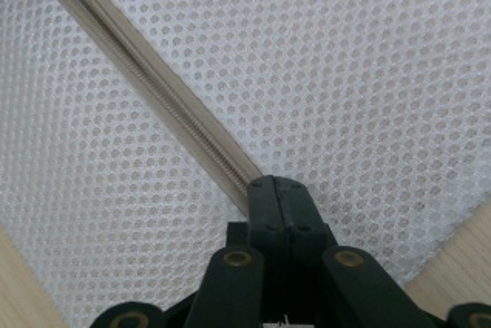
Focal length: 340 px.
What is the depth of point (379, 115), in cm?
10.8
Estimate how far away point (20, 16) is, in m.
0.14
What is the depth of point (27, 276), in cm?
12.9
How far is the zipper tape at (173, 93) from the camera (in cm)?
12.8
